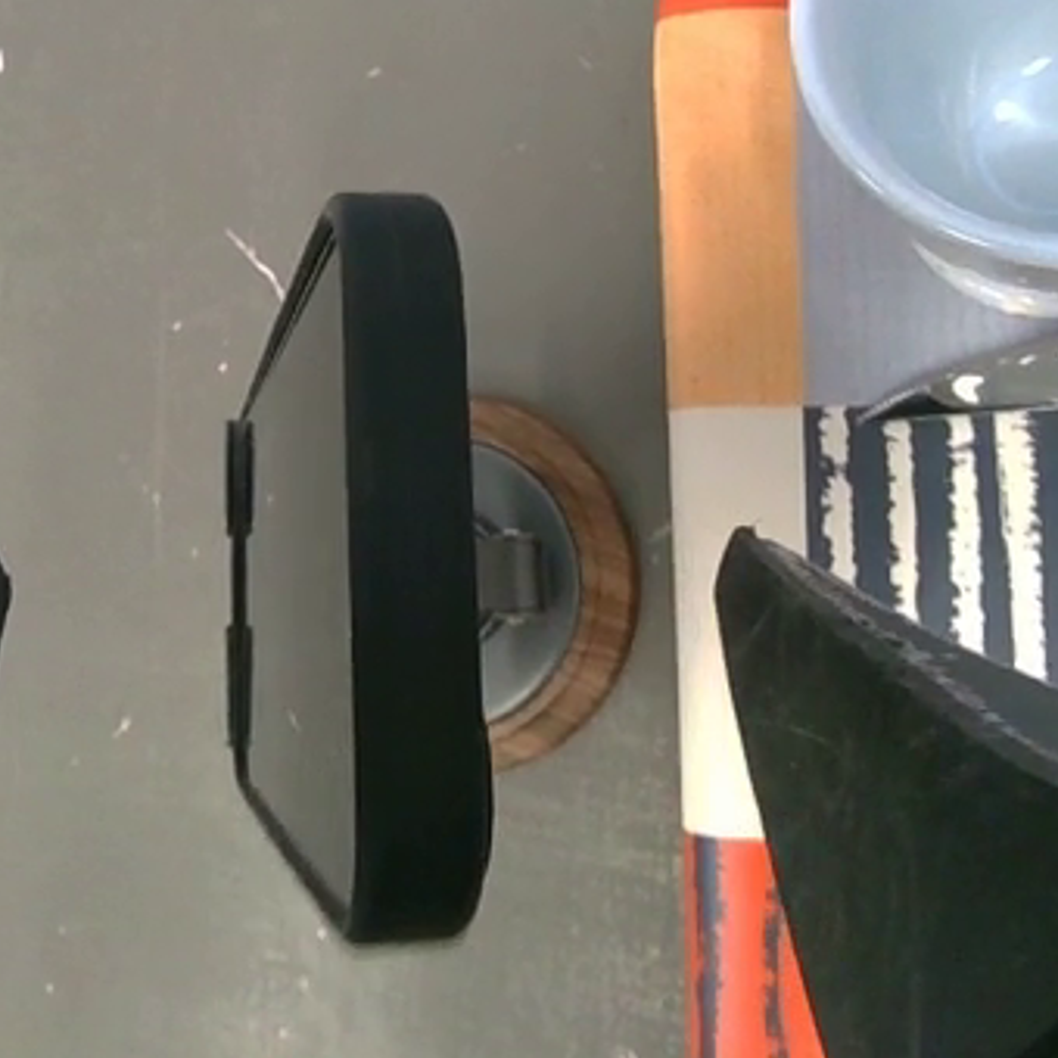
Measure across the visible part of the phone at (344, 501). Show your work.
True size ≈ 7.0 cm
Edges: (328, 208), (370, 941)
Size in pixels = sqrt((370 - 328)^2 + (941 - 208)^2) = 734 px
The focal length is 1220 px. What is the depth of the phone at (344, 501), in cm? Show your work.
Distance from the camera = focal length * true size / size in pixels = 1220 * 7.0 / 734 = 11.6 cm
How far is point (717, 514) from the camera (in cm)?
27.0
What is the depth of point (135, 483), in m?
0.357
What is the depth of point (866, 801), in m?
0.106
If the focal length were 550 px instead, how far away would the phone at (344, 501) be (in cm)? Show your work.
Distance from the camera = focal length * true size / size in pixels = 550 * 7.0 / 734 = 5.2 cm
